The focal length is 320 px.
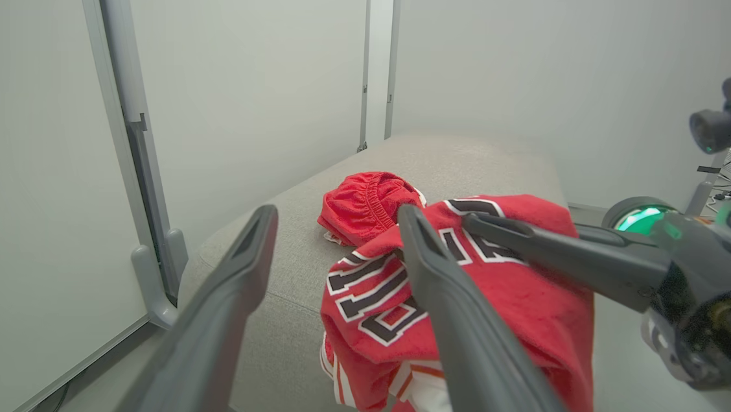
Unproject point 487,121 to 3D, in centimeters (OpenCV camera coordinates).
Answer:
(46.0, -32.3, 120.9)

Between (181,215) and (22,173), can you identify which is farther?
(181,215)

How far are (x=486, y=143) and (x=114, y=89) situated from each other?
99.4 cm

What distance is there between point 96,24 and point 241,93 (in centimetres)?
34.1

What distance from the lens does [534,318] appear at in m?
0.140

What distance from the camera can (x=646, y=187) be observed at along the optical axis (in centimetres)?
107.7

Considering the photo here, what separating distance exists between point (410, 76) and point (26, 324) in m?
1.298

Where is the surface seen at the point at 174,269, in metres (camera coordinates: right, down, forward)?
(-0.447, 0.149, 0.718)

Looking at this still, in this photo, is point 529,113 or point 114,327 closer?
point 114,327

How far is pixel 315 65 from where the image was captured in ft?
3.467

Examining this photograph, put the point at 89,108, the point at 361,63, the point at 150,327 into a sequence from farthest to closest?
the point at 361,63 > the point at 150,327 > the point at 89,108

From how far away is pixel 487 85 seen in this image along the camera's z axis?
1.159 metres

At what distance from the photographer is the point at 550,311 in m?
0.140

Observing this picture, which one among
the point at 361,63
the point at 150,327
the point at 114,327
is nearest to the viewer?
the point at 114,327

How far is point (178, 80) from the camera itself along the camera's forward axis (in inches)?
24.62

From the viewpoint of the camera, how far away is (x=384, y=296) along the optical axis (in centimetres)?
14.2

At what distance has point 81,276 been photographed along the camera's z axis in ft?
1.755

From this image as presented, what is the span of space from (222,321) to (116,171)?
66.0cm

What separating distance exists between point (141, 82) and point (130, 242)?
0.319m

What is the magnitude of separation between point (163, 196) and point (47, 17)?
362 millimetres

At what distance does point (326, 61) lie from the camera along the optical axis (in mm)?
1112

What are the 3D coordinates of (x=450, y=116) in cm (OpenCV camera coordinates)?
(33.8, -35.6, 126.0)

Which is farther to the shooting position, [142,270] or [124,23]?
[142,270]
